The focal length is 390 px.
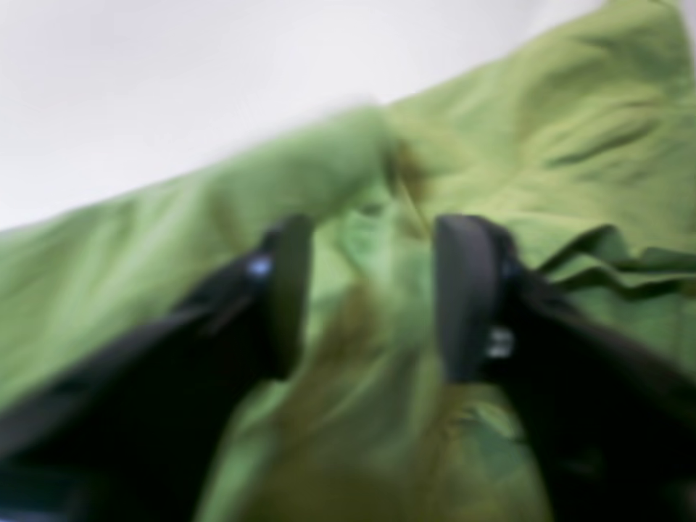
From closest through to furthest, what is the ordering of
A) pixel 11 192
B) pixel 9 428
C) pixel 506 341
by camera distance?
1. pixel 9 428
2. pixel 506 341
3. pixel 11 192

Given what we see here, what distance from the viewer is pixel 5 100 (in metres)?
0.171

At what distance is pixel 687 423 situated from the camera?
0.155 ft

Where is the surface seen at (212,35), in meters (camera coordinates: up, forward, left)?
(0.105, 0.189, 0.062)

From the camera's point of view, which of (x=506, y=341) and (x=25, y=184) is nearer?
(x=506, y=341)

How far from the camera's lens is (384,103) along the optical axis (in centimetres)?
19.4

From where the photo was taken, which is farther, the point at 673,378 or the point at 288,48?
the point at 288,48

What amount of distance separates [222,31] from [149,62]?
0.036 metres

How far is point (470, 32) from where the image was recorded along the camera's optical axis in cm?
20.9

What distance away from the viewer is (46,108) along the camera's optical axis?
17.2 centimetres

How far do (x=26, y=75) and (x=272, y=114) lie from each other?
4.01 inches

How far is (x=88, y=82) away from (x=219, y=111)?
55mm

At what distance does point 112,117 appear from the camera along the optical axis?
0.175m

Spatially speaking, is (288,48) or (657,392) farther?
(288,48)

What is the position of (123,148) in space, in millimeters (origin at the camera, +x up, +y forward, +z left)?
(47, 173, 94)

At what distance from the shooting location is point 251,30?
0.192m

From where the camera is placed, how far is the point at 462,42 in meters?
0.207

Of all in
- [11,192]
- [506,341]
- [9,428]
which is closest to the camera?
[9,428]

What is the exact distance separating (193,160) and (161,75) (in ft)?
0.141

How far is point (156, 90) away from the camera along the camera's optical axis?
7.07 inches

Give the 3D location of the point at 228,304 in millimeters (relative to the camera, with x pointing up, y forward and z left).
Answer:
(-9, 82, 24)

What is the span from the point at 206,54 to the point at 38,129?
0.076 meters

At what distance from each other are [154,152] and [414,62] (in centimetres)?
13.2
